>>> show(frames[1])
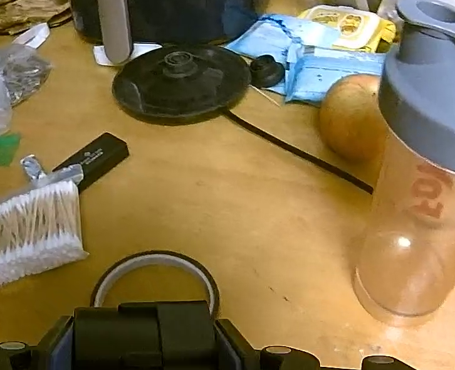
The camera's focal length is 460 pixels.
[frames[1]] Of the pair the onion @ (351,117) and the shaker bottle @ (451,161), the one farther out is the onion.
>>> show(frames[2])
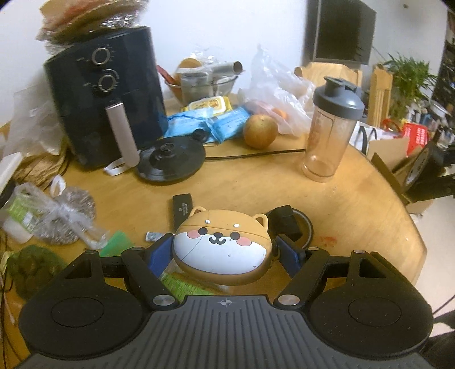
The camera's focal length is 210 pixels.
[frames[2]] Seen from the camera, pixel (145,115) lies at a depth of 40.9cm.
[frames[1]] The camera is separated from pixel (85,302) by 32.0cm.
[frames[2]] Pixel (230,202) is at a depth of 35.6cm.
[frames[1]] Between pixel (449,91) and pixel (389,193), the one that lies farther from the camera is pixel (389,193).
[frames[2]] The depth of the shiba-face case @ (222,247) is 12.3cm.
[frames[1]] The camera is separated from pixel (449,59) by 18.8cm.
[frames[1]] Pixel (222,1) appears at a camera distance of 52.8cm.
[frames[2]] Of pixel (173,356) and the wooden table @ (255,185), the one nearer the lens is pixel (173,356).
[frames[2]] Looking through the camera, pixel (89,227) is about 30.0cm away.
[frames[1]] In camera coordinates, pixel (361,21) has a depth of 50.2cm.
